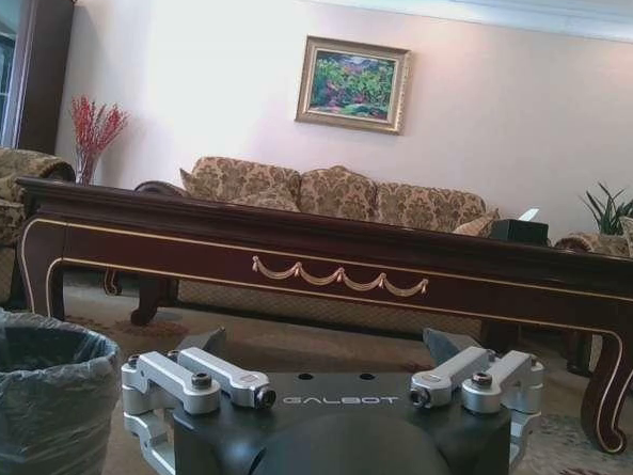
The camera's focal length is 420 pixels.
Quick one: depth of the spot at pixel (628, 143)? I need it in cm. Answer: 323.1
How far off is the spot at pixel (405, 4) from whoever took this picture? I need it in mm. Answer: 3204
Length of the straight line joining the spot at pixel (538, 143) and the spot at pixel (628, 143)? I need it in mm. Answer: 686
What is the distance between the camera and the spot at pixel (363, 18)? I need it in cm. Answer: 319.8
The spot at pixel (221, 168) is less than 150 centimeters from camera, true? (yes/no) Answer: No
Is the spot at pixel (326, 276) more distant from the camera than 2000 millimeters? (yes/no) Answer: No
